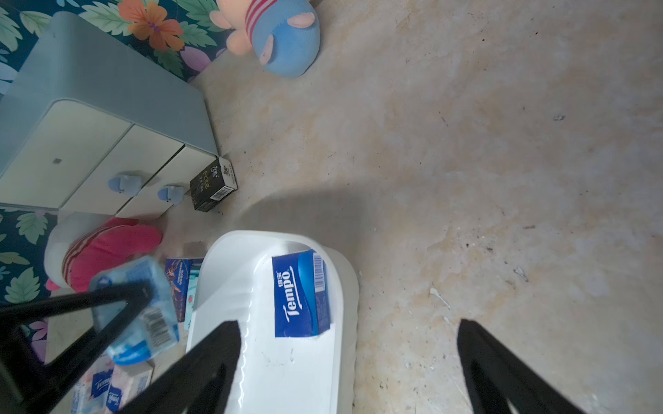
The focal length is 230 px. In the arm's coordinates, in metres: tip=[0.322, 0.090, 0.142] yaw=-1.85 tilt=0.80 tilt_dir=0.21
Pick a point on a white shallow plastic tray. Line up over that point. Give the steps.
White shallow plastic tray: pixel (293, 374)
Going straight down, the gripper lands at: (404, 293)
Offset right in the image ≈ -0.119 m
Offset up in the image ≈ -0.083 m
Image right, in the arm's axes = (cos(yaw), sin(yaw)) = (cos(-1.85), sin(-1.85)) = (-0.276, -0.961)
Image up, in the arm's axes = (-sin(yaw), cos(yaw)) = (0.961, -0.276)
Move = offset right · image right + offset up · image up = -0.119 · (-0.276, -0.961) + (-0.083) · (0.961, -0.276) = (-0.047, 0.137) m
Target = tip + move = (0.322, 0.090) + (-0.047, 0.137) = (0.275, 0.227) m
Length of the move = √((-0.047)² + 0.137²) = 0.145 m
Already lined up (within 0.02 m)? 0.145 ≥ 0.02, so no
